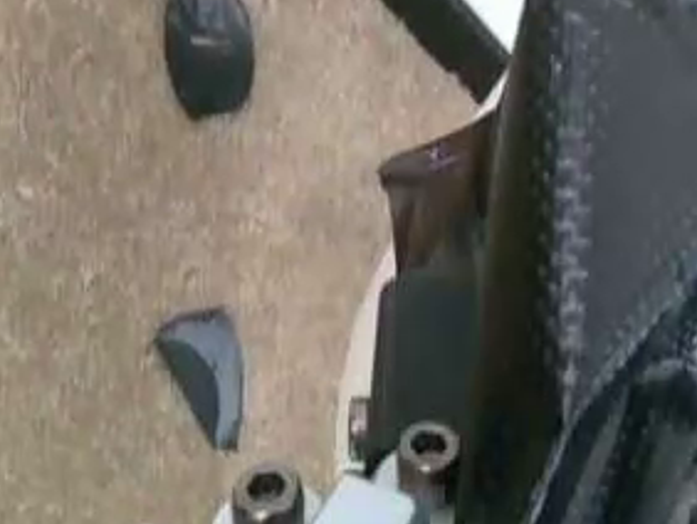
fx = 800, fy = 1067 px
Is the spot at (572, 337) less than 15 cm away from where the picture was taken? Yes
Checking: how far is the spot at (312, 226) from the spot at (211, 208)? Use cm. Digits only. 7.8
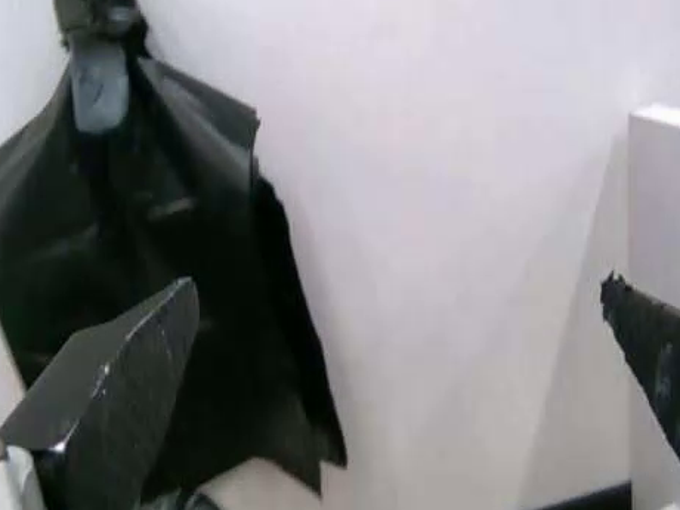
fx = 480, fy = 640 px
Is the spot at (453, 280) less than 25 cm away from where the picture was taken? No
Checking: how far is the spot at (52, 145) from the spot at (658, 34)? Use cm. Digits only. 58.1
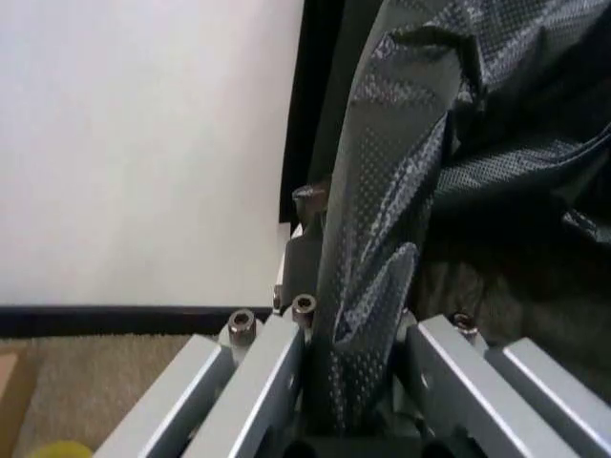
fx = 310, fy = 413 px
Is the spot at (202, 291) less than 40 cm away from where the picture was taken? No
Checking: how far is the spot at (37, 45) from the spot at (280, 205)? Use cm. Digits only. 28.9
